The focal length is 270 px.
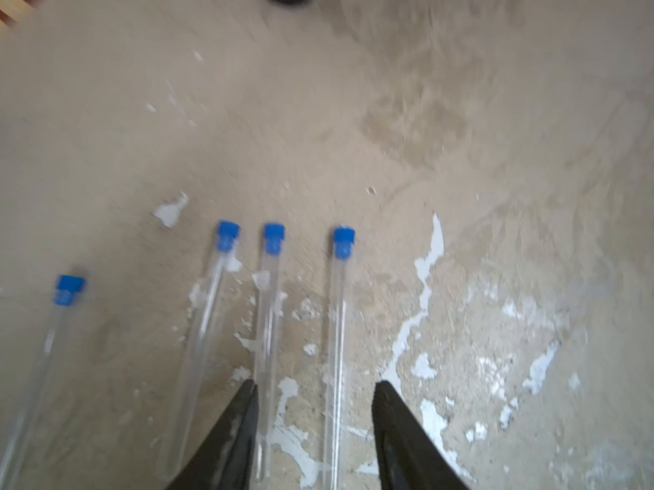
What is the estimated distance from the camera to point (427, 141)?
0.794 ft

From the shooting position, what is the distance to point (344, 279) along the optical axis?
0.209 meters

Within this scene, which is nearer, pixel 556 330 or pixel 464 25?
pixel 556 330

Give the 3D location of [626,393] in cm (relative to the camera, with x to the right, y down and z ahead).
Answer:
(19.2, 9.0, 18.6)

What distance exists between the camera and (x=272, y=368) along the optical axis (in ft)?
0.627

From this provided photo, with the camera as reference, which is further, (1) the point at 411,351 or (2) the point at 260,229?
(2) the point at 260,229

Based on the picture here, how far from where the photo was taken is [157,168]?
0.787 feet

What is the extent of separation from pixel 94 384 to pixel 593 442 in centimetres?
33.0

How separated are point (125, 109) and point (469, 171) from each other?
1.063ft

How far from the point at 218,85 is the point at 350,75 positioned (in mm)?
131

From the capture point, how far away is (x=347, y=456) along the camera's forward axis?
17.6cm

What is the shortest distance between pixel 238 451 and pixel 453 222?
0.666 feet

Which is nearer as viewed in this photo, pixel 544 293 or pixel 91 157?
pixel 544 293

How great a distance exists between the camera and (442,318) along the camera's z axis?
200 mm

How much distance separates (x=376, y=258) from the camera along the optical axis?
0.213 meters

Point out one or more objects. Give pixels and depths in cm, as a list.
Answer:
- test tubes [204,323]: 20.1 cm

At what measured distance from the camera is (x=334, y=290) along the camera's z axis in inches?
8.13

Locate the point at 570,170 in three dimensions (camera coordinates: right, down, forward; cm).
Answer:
(19.8, -5.8, 23.2)
